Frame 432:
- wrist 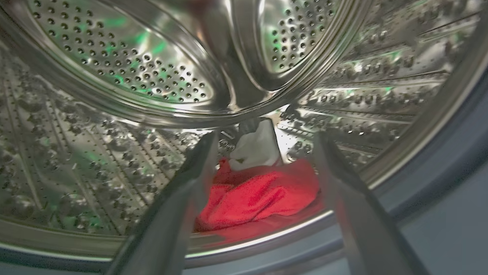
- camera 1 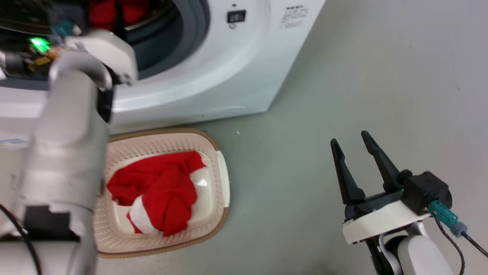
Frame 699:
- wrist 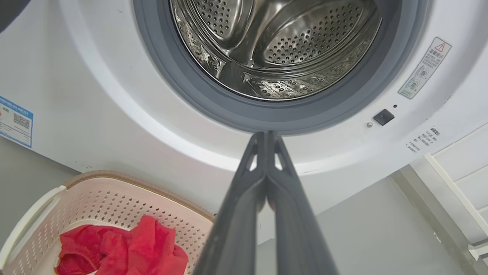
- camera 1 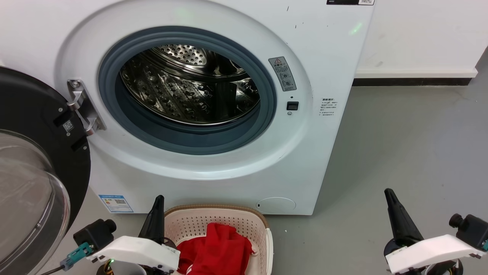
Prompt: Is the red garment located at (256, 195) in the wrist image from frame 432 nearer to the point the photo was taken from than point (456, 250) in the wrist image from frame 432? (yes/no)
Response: No.

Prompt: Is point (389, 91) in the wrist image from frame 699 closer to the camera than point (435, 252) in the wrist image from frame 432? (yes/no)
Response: No.

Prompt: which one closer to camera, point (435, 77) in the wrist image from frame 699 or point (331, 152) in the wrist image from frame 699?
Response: Point (435, 77) in the wrist image from frame 699.

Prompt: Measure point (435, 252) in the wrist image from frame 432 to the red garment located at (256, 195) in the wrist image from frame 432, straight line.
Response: Approx. 13.4 cm.

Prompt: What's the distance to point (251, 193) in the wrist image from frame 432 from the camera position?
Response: Approx. 22.1 cm.

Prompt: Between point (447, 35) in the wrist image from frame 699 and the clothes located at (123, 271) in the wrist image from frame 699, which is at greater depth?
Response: The clothes located at (123, 271) in the wrist image from frame 699.

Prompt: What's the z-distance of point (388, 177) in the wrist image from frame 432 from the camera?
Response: Approx. 16.6 cm.

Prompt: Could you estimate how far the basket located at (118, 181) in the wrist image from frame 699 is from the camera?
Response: Approx. 43.3 cm.

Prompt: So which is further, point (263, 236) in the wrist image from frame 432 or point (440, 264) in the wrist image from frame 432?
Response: Point (263, 236) in the wrist image from frame 432.

